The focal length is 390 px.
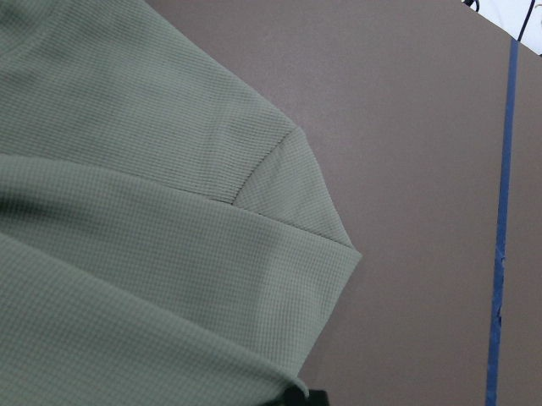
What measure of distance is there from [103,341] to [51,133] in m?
0.109

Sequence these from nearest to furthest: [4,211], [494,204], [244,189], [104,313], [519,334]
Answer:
1. [104,313]
2. [4,211]
3. [244,189]
4. [519,334]
5. [494,204]

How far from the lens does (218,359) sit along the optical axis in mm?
156

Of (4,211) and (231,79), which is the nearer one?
(4,211)

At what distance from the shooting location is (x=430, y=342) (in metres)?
0.255

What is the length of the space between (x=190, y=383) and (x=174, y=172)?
4.27 inches

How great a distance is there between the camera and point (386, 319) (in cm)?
24.6

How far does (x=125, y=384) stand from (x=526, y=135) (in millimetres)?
370

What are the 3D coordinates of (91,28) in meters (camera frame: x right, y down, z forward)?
(-0.099, -0.095, 0.214)

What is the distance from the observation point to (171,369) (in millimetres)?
153

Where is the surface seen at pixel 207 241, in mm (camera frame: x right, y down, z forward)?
(-34, 21, 206)

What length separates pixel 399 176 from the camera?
0.279 metres

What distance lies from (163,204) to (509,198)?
277 mm

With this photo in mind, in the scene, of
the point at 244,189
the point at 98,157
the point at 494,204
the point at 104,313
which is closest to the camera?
the point at 104,313

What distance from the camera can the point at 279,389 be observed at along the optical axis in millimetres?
163

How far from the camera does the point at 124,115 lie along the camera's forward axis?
21.1 cm

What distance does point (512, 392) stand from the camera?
272mm

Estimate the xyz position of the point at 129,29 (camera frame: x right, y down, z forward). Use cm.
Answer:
(-8.2, -9.9, 22.4)

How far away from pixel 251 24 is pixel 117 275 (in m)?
0.180

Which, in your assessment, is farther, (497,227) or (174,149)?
(497,227)

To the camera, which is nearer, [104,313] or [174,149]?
[104,313]

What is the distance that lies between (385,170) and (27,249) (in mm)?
218

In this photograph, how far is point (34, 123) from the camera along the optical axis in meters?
0.192
